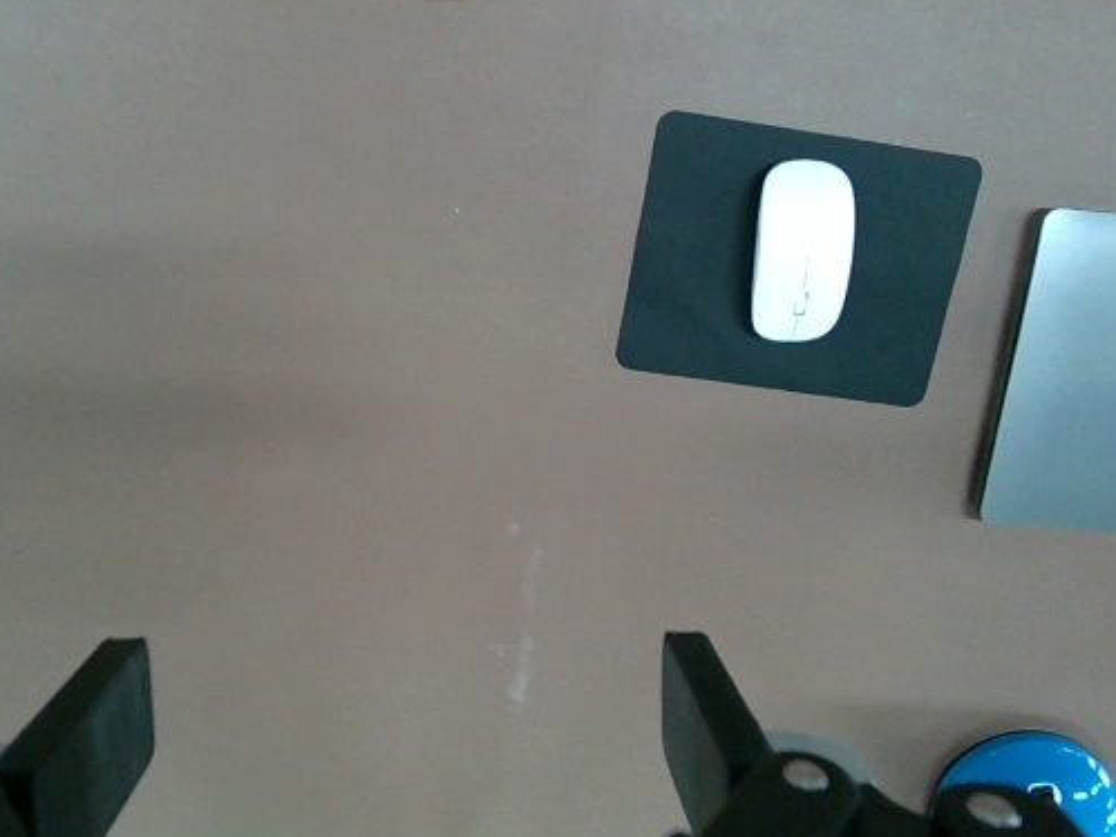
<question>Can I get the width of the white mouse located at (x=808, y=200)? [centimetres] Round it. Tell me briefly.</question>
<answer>The white mouse located at (x=808, y=200) has a width of 6 cm.</answer>
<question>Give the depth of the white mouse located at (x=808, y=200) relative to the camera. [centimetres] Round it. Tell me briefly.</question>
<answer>The distance from the camera to the white mouse located at (x=808, y=200) is 52 cm.</answer>
